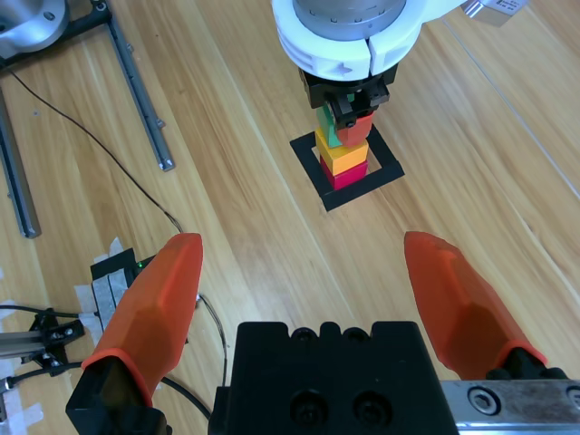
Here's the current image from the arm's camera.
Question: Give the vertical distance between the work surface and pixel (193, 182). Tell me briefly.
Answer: Its height is 0.0cm.

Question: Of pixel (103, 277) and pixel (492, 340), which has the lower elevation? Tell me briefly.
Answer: It's pixel (103, 277).

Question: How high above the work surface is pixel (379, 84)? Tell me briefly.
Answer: It's 17.0cm up.

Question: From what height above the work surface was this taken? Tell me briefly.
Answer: The camera is at 40.0cm.

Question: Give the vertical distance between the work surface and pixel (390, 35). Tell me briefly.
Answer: Its height is 23.2cm.

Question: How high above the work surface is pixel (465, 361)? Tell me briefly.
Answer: Its height is 28.4cm.

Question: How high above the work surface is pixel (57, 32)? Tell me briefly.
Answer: Its height is 3.5cm.

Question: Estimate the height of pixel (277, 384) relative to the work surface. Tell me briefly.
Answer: Its height is 32.6cm.

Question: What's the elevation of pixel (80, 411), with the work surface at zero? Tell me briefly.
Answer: Its height is 32.6cm.

